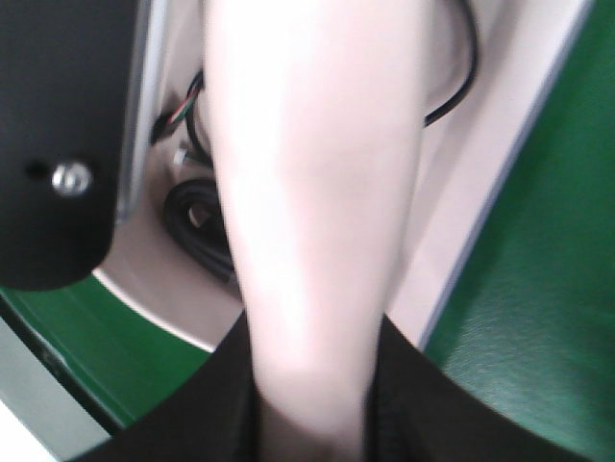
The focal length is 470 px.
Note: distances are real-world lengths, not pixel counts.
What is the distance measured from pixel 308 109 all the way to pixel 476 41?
14.4 centimetres

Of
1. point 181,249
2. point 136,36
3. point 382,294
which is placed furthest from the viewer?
point 181,249

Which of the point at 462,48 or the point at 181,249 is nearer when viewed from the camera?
the point at 462,48

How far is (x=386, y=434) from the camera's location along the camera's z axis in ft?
0.261

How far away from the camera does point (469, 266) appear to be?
21.3 cm

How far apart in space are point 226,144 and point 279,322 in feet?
0.110

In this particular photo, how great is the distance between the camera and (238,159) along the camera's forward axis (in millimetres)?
84

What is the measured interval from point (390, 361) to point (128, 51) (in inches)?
2.65

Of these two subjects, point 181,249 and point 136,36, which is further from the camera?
point 181,249

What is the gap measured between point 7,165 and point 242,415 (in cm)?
5.2

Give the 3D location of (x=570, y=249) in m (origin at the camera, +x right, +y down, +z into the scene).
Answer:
(0.110, 0.015, 0.200)

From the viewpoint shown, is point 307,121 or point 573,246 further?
point 573,246

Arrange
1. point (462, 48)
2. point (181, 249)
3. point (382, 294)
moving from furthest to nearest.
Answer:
point (181, 249)
point (462, 48)
point (382, 294)

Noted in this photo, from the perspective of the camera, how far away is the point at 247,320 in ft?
0.312

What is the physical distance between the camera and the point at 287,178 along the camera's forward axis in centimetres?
8.2

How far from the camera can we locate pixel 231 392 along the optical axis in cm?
7.8

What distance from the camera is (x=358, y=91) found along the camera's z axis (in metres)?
0.079

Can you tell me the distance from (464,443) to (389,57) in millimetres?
59

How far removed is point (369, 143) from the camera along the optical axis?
81 millimetres

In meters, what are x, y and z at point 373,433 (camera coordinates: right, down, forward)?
(0.012, 0.040, 0.088)

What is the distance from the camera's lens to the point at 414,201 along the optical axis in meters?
0.213

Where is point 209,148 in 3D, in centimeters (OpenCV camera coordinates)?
(-4.8, -3.2, 23.2)

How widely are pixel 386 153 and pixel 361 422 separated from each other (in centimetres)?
5.0
